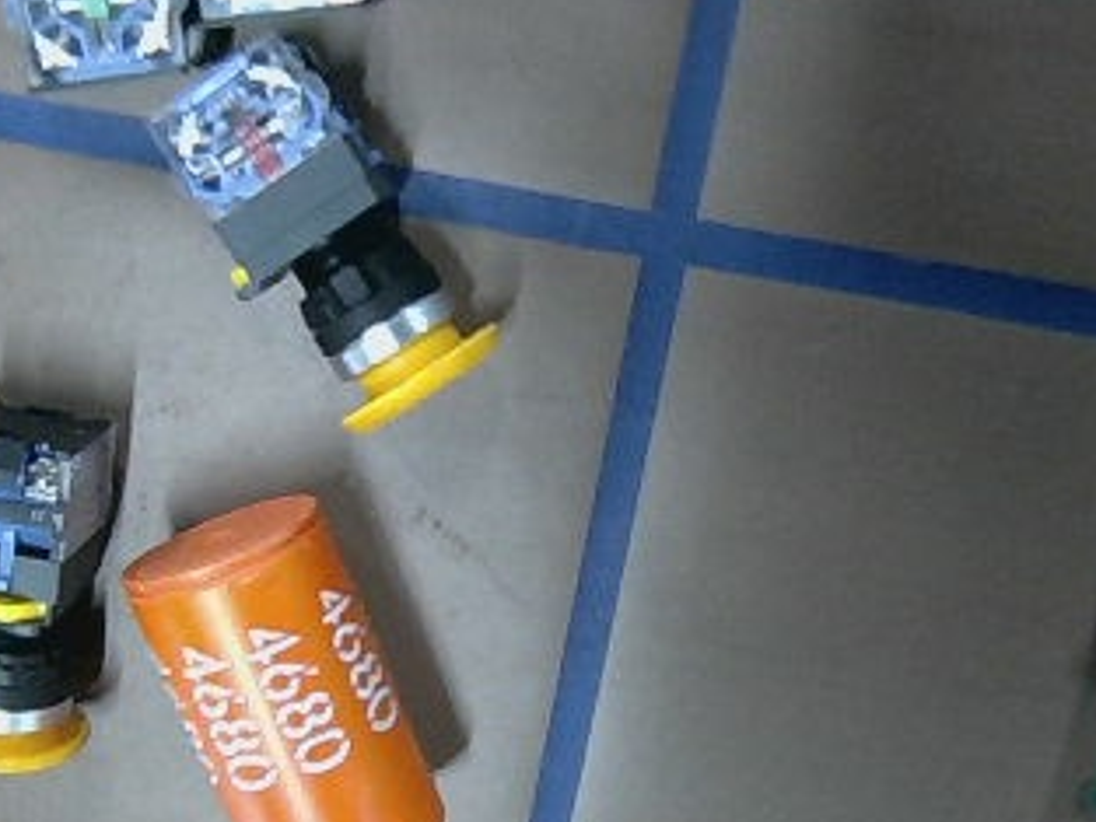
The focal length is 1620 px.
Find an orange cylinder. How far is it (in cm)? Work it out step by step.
Pixel: (250, 610)
Opposite edges: (193, 743), (383, 661)
Span in pixels = √((383 − 193)² + (743 − 661)²) = 207 px
Actual span ≈ 4.4 cm
Distance = focal length × actual span ÷ span in pixels = 1620 × 4.4 ÷ 207 = 34.4 cm
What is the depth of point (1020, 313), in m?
0.350
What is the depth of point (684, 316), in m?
0.355
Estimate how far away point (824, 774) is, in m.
0.388
